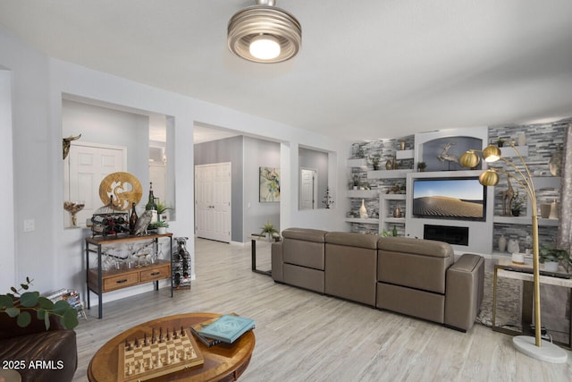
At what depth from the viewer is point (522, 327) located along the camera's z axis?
288 cm

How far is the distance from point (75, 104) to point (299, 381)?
14.9ft

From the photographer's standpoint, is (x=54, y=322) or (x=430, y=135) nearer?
(x=54, y=322)

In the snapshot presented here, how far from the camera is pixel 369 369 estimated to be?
2287 mm

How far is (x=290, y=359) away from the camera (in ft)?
7.86

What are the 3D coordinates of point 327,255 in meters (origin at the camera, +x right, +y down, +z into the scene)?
(0.51, 0.79, 3.68)

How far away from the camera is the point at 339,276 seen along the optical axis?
3594 mm

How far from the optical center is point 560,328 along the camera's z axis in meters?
2.88

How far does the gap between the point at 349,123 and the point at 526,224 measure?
3900mm

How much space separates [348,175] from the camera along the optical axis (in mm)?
8305

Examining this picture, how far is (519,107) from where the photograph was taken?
474cm

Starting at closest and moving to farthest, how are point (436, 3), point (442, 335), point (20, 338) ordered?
1. point (20, 338)
2. point (436, 3)
3. point (442, 335)

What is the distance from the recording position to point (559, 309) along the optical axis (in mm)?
2992

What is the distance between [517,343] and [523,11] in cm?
264

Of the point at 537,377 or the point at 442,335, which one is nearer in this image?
the point at 537,377

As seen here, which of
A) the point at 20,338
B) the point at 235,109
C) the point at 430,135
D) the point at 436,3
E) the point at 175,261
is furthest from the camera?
the point at 430,135

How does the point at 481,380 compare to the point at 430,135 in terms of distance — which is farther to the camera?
the point at 430,135

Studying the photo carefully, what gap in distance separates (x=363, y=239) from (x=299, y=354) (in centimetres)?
144

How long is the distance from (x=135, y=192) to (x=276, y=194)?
448 centimetres

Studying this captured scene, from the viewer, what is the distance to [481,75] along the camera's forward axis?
3.41 meters

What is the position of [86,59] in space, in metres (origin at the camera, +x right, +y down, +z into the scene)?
(-2.04, -1.34, 3.08)

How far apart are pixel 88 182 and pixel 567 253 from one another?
19.4ft

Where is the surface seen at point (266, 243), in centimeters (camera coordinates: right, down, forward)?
(-46, 126, 722)
